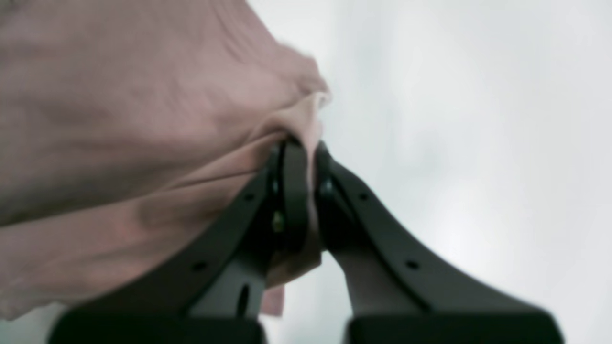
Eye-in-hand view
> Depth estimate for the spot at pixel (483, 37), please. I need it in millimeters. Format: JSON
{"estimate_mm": 233}
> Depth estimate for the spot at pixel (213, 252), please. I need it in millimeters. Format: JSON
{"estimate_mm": 62}
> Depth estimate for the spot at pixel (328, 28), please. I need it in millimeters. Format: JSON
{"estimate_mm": 242}
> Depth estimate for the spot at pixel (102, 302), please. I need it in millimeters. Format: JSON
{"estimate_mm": 47}
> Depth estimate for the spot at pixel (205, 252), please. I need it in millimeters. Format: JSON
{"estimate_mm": 61}
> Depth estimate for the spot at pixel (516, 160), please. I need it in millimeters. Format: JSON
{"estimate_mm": 220}
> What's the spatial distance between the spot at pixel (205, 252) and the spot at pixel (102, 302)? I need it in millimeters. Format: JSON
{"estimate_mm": 20}
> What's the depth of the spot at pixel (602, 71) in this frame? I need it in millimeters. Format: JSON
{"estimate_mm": 223}
